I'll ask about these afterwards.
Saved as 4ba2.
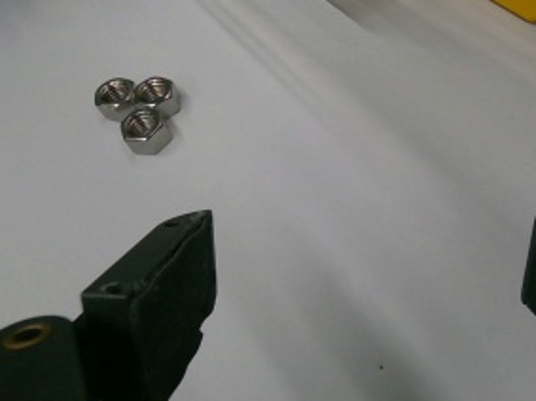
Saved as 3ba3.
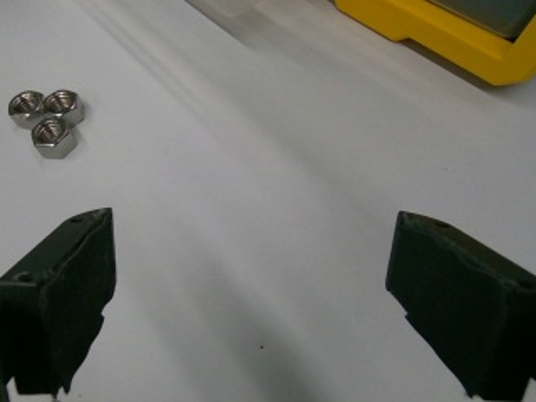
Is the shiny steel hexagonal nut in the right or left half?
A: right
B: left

B

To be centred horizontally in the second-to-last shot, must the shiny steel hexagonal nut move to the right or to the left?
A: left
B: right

B

